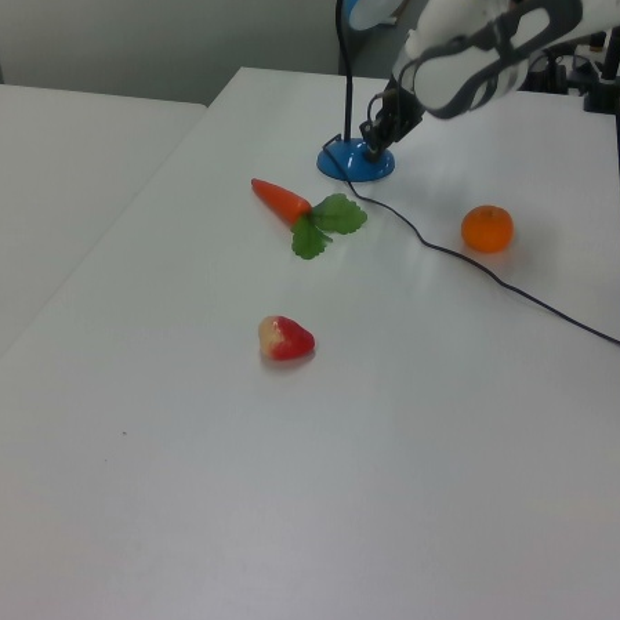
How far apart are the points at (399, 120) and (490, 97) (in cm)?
22.5
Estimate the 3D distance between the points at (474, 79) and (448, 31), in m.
0.131
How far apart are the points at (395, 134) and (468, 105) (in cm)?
26.5
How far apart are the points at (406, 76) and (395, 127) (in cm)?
10.8
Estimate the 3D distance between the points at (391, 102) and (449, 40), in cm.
14.8
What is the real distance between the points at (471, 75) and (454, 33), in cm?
12.6
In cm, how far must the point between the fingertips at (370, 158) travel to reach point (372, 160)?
1.3
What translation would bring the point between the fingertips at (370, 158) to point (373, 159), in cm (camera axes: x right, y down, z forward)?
0.2, 0.5, -1.6
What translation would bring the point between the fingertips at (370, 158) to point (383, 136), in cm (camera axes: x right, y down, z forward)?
1.0, -2.6, -6.4
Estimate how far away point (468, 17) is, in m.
1.157
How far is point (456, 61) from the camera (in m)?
1.090
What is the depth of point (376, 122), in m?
1.340
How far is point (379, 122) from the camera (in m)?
1.339
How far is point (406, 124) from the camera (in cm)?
136.4
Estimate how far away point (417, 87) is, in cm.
114.1
